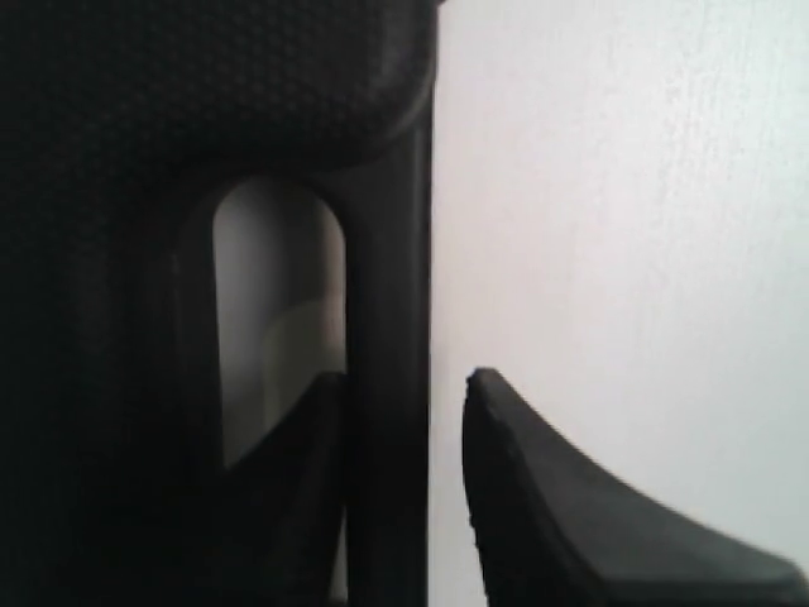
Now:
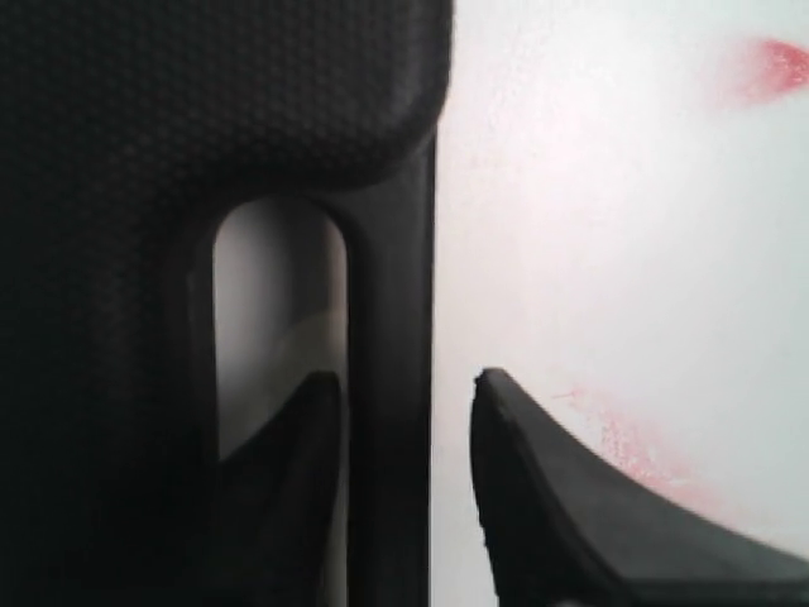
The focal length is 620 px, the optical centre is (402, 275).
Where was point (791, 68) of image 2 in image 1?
out of view
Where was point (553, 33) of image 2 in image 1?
out of view
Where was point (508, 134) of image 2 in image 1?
out of view
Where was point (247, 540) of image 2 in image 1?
on the gripper
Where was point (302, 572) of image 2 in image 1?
on the gripper
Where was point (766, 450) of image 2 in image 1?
out of view
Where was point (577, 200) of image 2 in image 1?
out of view
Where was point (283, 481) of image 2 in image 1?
on the gripper
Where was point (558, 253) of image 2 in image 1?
out of view
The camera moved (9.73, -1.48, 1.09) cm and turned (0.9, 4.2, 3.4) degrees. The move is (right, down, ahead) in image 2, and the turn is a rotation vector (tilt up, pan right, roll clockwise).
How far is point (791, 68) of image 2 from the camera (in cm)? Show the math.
Match in image 1: out of view, so can't triangulate
Estimated depth ~ 14.0 cm
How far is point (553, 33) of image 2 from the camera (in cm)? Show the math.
Match in image 1: out of view, so can't triangulate
Estimated depth ~ 13.0 cm
